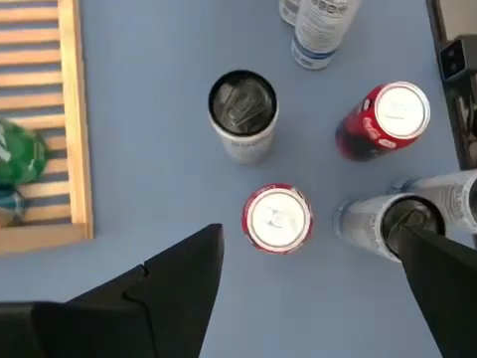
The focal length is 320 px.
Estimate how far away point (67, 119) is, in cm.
36.5
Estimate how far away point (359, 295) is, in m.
0.397
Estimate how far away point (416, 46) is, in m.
0.438
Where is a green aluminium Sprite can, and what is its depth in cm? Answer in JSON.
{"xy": [4, 149], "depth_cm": 29.7}
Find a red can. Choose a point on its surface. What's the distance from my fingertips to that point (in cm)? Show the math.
Where the fingertips would meet: at (311, 238), depth ≈ 11.0 cm
Red can: at (386, 122), depth ≈ 29.5 cm
Ahead = object depth - fingertip depth = 29.5 - 11.0 = 18.5 cm
Right of the fingertips ≈ 8.5 cm
Down from the fingertips ≈ -7.3 cm
Straight-line distance = sqrt(ahead^2 + right^2 + down^2) = sqrt(18.5^2 + 8.5^2 + (-7.3)^2) = 21.6 cm
